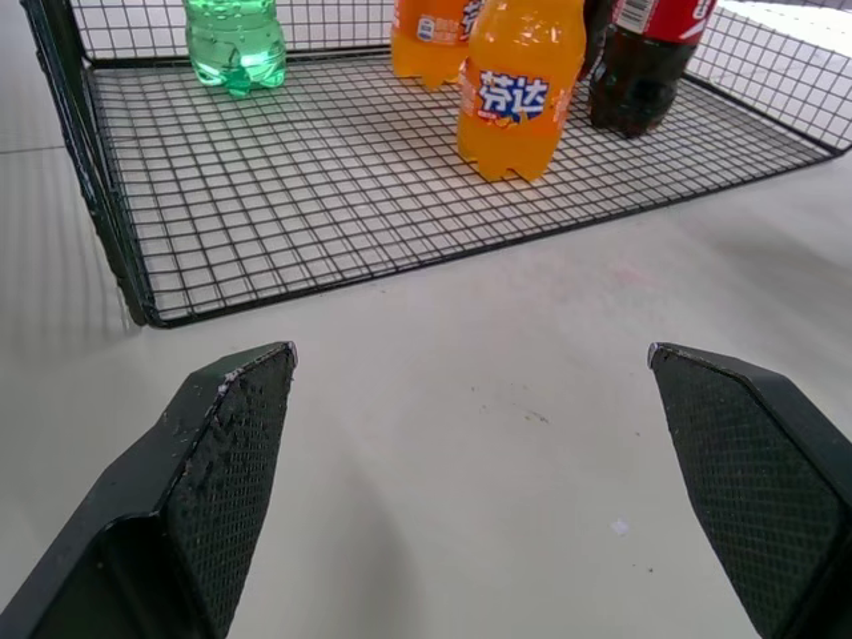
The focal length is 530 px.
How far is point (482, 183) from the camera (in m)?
0.310
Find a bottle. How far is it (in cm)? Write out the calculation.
Pixel: (527, 43)
Edge pixels: (463, 84), (570, 92)
Size in the image = √((570 − 463)² + (92 − 84)²) = 107 px
Physical size ≈ 5.7 cm
Distance = focal length × physical size / size in the image = 530 × 5.7 / 107 = 28.2 cm
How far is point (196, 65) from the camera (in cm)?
33.4
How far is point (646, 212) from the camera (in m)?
0.305
